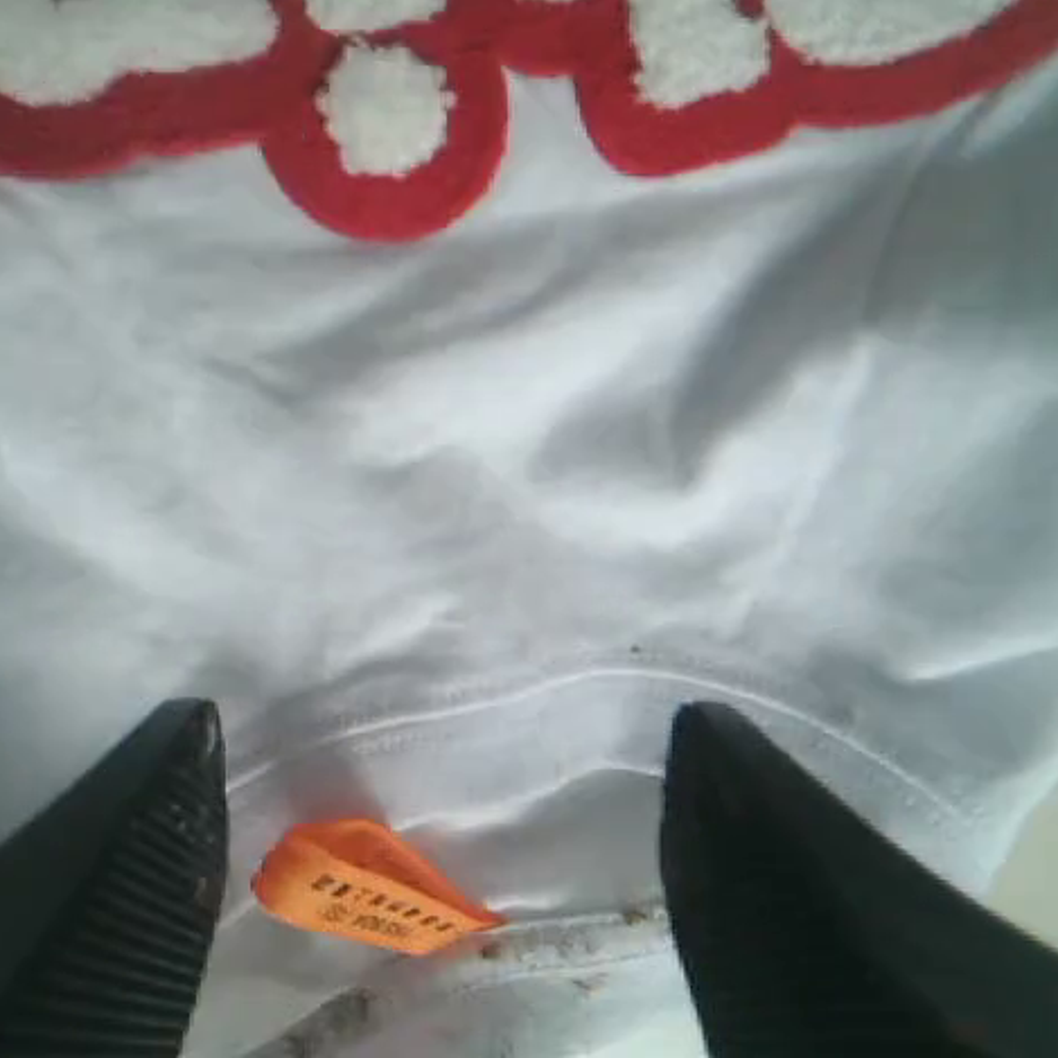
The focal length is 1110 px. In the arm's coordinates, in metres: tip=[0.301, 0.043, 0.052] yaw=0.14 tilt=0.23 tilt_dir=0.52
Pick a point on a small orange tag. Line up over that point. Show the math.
Small orange tag: at (371, 889)
Where the gripper would land: (348, 565)
Error right in the picture: about 0.001 m
Error up in the picture: about -0.045 m
Picture right, in the arm's axes = (cos(yaw), sin(yaw)) = (cos(0.14), sin(0.14)) = (0.990, 0.140)
Picture up, in the arm's axes = (-sin(yaw), cos(yaw)) = (-0.140, 0.990)
Move = error right * picture right + error up * picture up = 0.001 * (0.990, 0.140) + (-0.045) * (-0.140, 0.990) = (0.007, -0.044) m
Target = tip + move = (0.301, 0.043) + (0.007, -0.044) = (0.308, -0.001) m
Length of the move = sqrt(0.007^2 + (-0.044)^2) = 0.045 m
Lined up before the move (within 0.02 m)? 0.045 >= 0.02, so no
